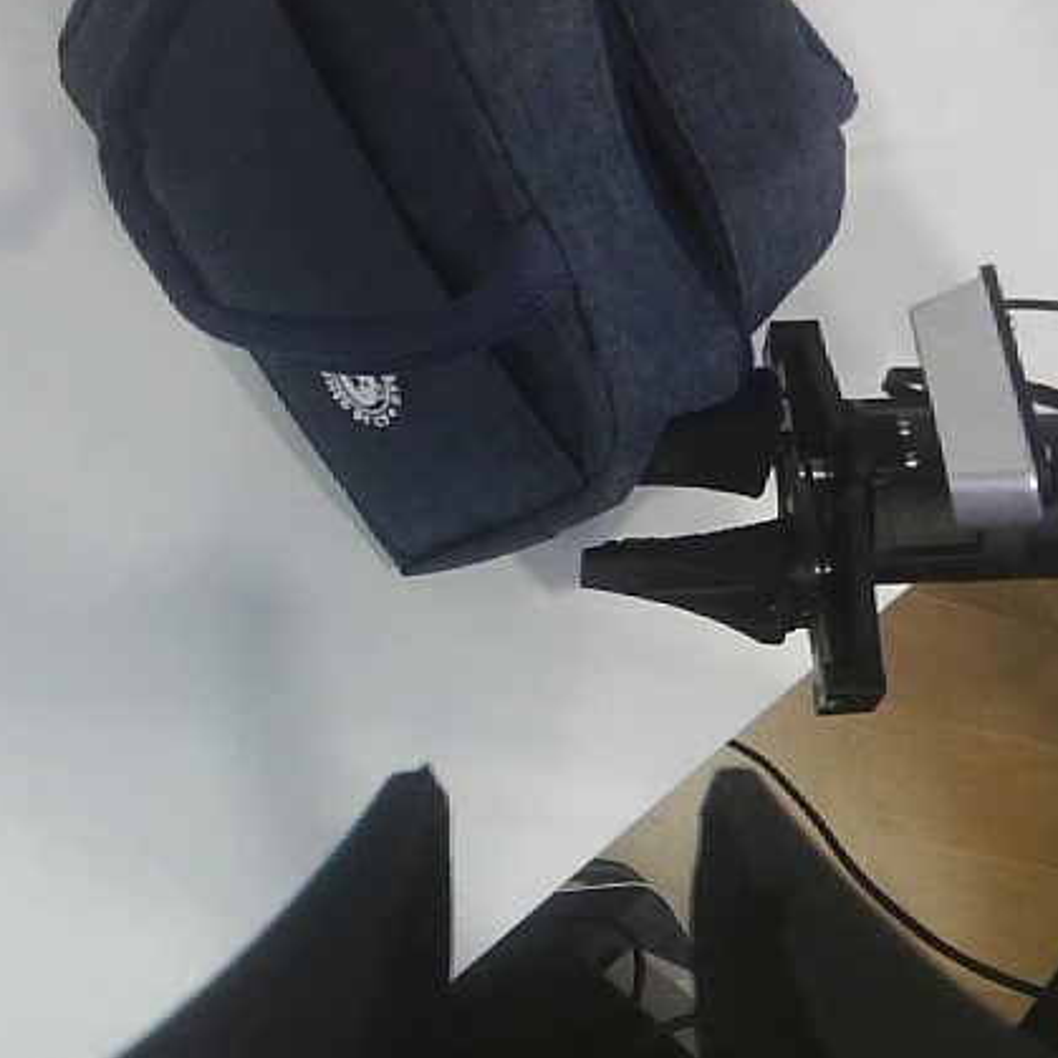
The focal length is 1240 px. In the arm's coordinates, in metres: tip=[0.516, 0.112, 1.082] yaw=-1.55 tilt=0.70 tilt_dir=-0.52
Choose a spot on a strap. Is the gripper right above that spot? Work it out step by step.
Strap: pixel (529, 284)
Spot straight below the gripper: (169, 817)
Error right in the image ≈ 0.048 m
Error up in the image ≈ 0.123 m
Image right, in the arm's axes = (cos(yaw), sin(yaw)) = (cos(-1.55), sin(-1.55)) = (0.021, -1.000)
Image up, in the arm's axes = (-sin(yaw), cos(yaw)) = (1.000, 0.021)
Move = error right × image right + error up × image up = 0.048 × (0.021, -1.000) + 0.123 × (1.000, 0.021) = (0.124, -0.045) m
Target = tip + move = (0.516, 0.112) + (0.124, -0.045) = (0.640, 0.067) m
Distance to move = √(0.124² + (-0.045)²) = 0.132 m
Lined up (within 0.02 m)? 0.132 ≥ 0.02, so no
